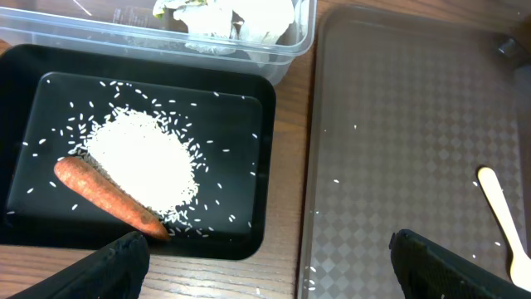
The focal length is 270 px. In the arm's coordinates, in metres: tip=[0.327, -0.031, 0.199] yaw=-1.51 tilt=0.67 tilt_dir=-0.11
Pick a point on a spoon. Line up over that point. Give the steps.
Spoon: at (504, 213)
Going straight down, the gripper lands at: (240, 217)
Error right in the picture ≈ 0.319 m
Error up in the picture ≈ 0.008 m
Picture right, in the arm's axes = (cos(yaw), sin(yaw)) = (cos(-1.51), sin(-1.51)) = (0.061, -0.998)
Picture up, in the arm's axes = (-sin(yaw), cos(yaw)) = (0.998, 0.061)
Move = error right × picture right + error up × picture up = 0.319 × (0.061, -0.998) + 0.008 × (0.998, 0.061) = (0.027, -0.318) m
Target = tip + move = (0.327, -0.031) + (0.027, -0.318) = (0.354, -0.349) m
Distance to move = √(0.027² + (-0.318)²) = 0.319 m
Lined up before the move (within 0.02 m)? 0.319 ≥ 0.02, so no
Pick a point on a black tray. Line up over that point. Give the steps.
Black tray: at (51, 77)
Going straight down, the gripper lands at: (240, 217)
Error right in the picture ≈ -0.214 m
Error up in the picture ≈ 0.149 m
Picture right, in the arm's axes = (cos(yaw), sin(yaw)) = (cos(-1.51), sin(-1.51)) = (0.061, -0.998)
Picture up, in the arm's axes = (-sin(yaw), cos(yaw)) = (0.998, 0.061)
Move = error right × picture right + error up × picture up = -0.214 × (0.061, -0.998) + 0.149 × (0.998, 0.061) = (0.136, 0.223) m
Target = tip + move = (0.327, -0.031) + (0.136, 0.223) = (0.463, 0.192) m
Distance to move = √(0.136² + 0.223²) = 0.261 m
Lined up before the move (within 0.02 m)? 0.261 ≥ 0.02, so no
